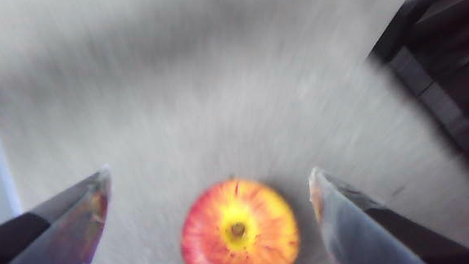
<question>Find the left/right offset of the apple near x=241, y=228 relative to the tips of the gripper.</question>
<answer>Something like 15 mm to the right.</answer>
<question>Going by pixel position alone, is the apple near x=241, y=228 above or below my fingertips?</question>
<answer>In the image, the apple near x=241, y=228 is below the fingertips.</answer>
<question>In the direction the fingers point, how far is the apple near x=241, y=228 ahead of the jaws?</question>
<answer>51 mm in the pointing direction.</answer>
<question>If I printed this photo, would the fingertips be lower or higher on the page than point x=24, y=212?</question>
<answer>In the photo, the fingertips appear higher than point x=24, y=212.</answer>
